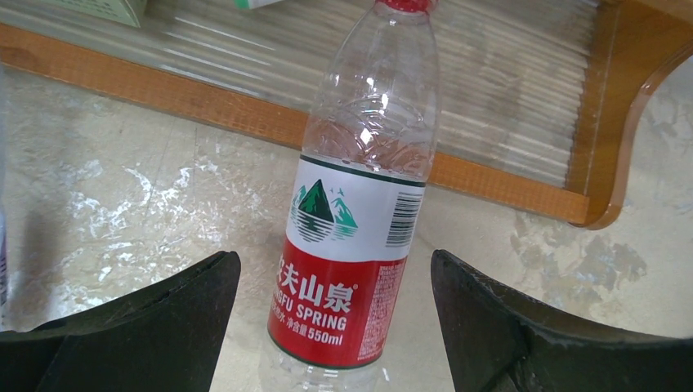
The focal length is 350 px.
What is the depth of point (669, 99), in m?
0.29
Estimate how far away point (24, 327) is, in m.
0.19
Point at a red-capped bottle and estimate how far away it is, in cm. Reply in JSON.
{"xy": [368, 139], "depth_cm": 15.1}
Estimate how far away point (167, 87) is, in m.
0.19
